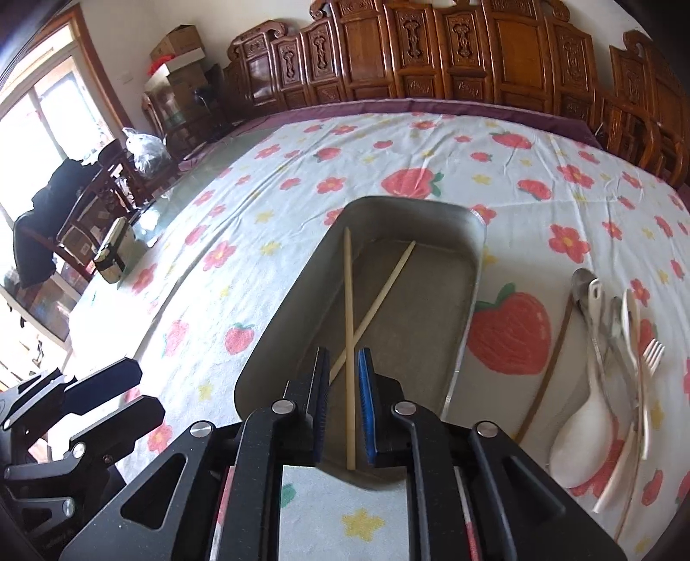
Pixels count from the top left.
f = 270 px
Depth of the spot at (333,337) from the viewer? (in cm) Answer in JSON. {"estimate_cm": 21.5}
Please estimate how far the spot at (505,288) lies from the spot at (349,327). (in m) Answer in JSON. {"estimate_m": 0.139}
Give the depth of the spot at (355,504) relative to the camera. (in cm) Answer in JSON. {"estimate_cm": 13.4}
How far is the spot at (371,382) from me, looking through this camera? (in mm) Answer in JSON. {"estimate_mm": 94}
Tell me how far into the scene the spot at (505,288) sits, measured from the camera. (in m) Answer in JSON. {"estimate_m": 0.199}
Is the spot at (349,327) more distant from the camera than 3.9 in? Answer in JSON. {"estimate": true}
